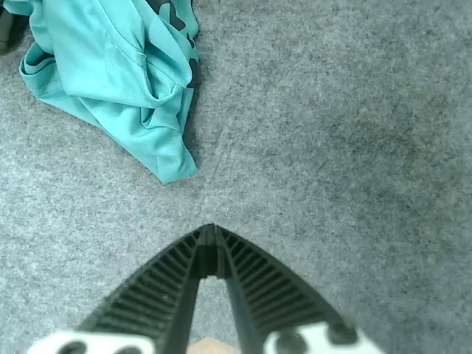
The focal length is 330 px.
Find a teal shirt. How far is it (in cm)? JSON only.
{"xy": [122, 82], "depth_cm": 21.8}
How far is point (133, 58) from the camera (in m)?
0.206
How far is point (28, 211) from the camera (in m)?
0.266
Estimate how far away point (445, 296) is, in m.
0.261
